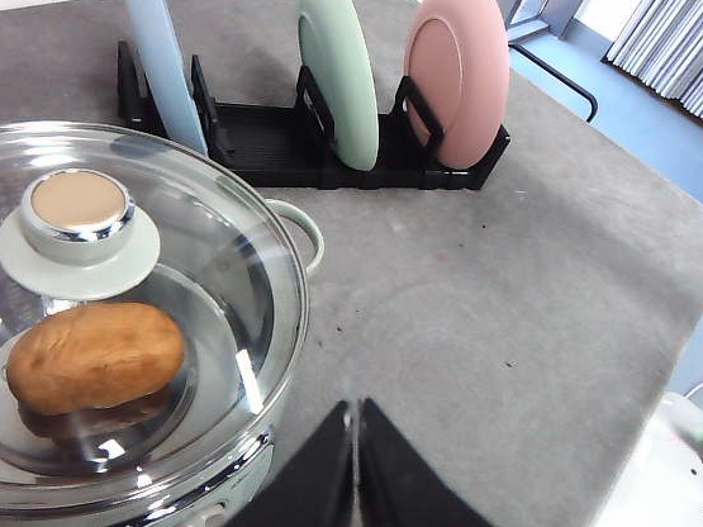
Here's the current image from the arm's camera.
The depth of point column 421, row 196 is 68.0 cm.
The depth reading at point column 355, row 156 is 60.2 cm.
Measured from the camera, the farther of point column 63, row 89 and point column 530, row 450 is point column 63, row 89.
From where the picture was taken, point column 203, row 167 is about 39.2 cm away.
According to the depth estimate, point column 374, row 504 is 8.4 cm from the camera.
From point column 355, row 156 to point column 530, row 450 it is 33.0 cm.
